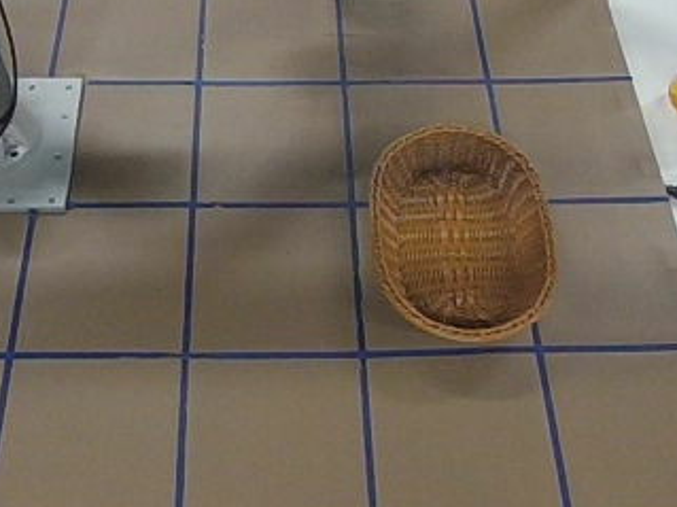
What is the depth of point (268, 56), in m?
1.33
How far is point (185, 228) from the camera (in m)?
1.16
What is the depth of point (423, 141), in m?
1.17
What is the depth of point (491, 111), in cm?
126.3
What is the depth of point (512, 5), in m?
1.39
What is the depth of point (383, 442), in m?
1.00
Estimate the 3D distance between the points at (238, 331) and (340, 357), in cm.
14.4
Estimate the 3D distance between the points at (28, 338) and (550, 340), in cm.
71.6
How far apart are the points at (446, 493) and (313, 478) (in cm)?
16.6
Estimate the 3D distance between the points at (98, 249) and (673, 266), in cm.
82.9
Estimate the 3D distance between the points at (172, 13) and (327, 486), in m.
0.85
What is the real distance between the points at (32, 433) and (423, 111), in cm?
76.4
